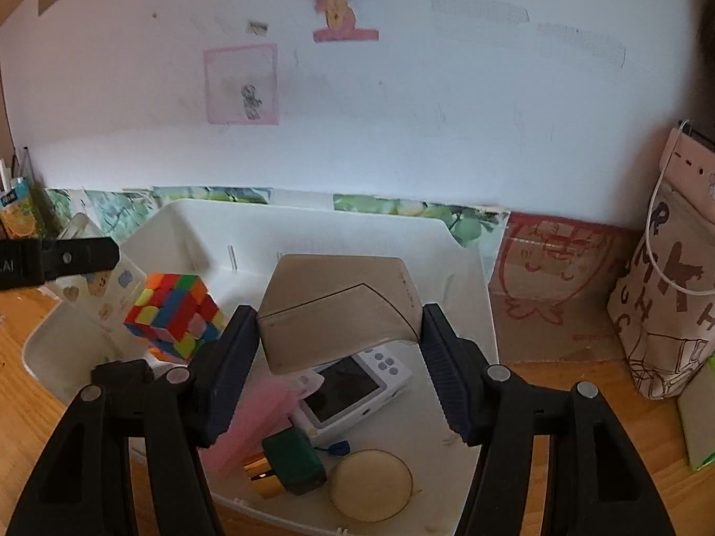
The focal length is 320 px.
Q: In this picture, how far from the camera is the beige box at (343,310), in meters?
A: 0.111
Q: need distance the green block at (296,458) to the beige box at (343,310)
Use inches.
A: 4.4
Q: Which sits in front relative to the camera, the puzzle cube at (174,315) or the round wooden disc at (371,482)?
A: round wooden disc
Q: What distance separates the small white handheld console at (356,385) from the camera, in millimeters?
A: 205
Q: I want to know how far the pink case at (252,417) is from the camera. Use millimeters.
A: 181
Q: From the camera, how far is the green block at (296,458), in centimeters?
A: 14.8
